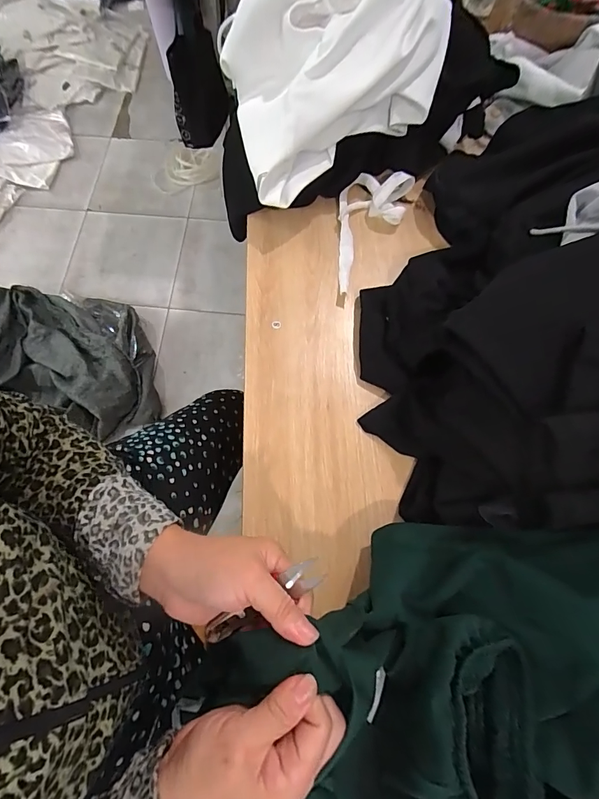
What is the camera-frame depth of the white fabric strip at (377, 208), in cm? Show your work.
Edges: (413, 176), (337, 278)
True size across the view ≈ 17.6 cm
Size in the image = √((413 - 337)² + (278 - 176)²) = 127 px
Focal length ≈ 400 px
Distance from the camera = focal length · true size / size in the image = 400 · 17.6 / 127 = 55.4 cm
